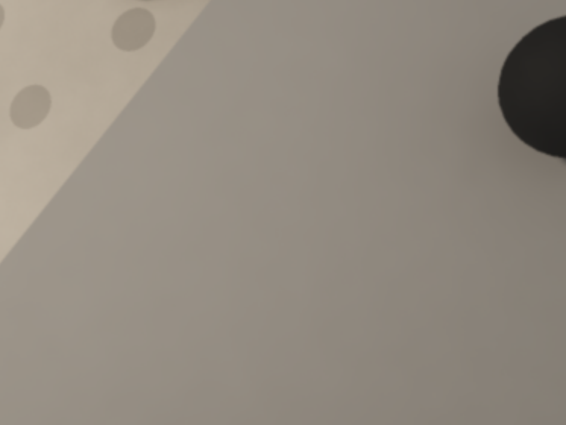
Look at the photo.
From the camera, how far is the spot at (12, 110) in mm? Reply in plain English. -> Looking through the camera, the spot at (12, 110) is about 242 millimetres away.
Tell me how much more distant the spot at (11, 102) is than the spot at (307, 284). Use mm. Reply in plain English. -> The front-to-back separation from the spot at (307, 284) back to the spot at (11, 102) is 44 millimetres.
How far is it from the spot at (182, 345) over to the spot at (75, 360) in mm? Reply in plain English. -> The vector from the spot at (182, 345) to the spot at (75, 360) has a length of 40 millimetres.
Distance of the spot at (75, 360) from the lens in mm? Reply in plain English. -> The camera's distance to the spot at (75, 360) comes out to 210 millimetres.
